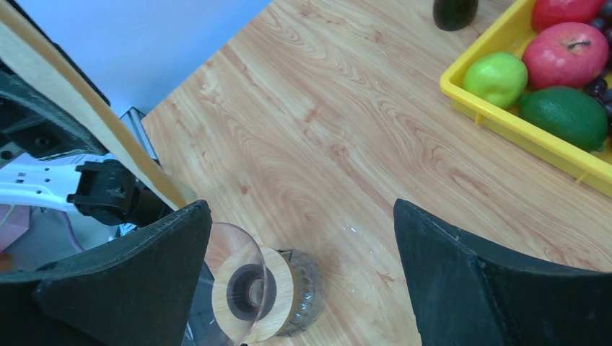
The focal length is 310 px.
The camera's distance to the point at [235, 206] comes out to 514mm.
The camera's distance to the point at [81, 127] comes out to 158mm.
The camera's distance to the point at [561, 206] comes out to 344mm.
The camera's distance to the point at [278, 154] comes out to 522mm.
